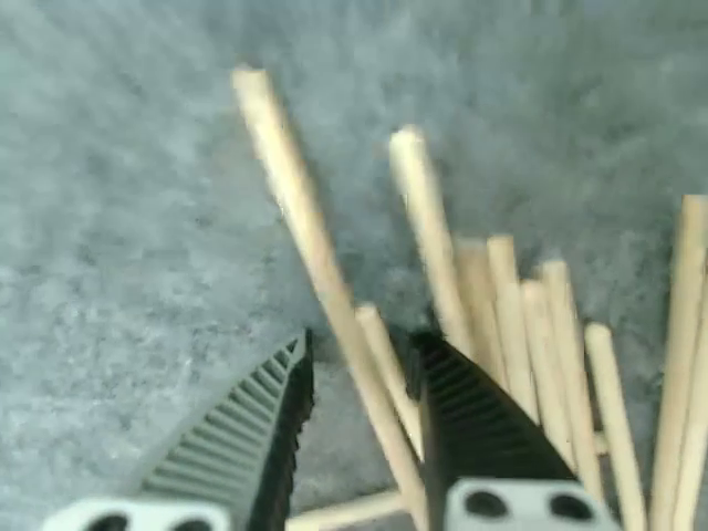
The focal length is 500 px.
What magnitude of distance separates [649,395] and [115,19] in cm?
14.9

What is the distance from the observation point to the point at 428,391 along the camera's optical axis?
10.1 cm

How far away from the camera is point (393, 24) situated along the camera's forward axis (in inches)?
3.67

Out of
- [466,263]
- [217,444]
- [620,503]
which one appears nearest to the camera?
[217,444]

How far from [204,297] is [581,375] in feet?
0.303

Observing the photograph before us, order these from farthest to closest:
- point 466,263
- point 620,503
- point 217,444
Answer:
point 620,503
point 466,263
point 217,444

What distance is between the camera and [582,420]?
4.98 inches

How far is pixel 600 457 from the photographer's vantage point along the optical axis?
138mm

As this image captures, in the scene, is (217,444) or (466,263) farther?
(466,263)

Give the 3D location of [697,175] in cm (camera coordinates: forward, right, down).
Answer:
(10.7, 7.4, -2.0)

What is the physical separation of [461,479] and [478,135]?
6.5 centimetres

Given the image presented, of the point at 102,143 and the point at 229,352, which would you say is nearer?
the point at 102,143

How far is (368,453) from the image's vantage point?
0.443 feet

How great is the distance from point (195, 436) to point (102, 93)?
0.220 feet

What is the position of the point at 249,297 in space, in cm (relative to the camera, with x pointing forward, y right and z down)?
(11.5, -2.4, 0.7)

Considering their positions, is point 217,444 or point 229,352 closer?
point 217,444

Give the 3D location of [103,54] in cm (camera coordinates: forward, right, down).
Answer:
(9.3, -4.6, -3.9)

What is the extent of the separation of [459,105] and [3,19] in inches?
3.41

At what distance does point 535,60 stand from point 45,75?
0.307 feet

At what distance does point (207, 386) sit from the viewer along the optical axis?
0.408ft

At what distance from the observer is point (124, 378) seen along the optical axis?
0.123 m

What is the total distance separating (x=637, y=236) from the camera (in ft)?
0.368

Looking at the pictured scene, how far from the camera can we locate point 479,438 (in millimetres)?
88
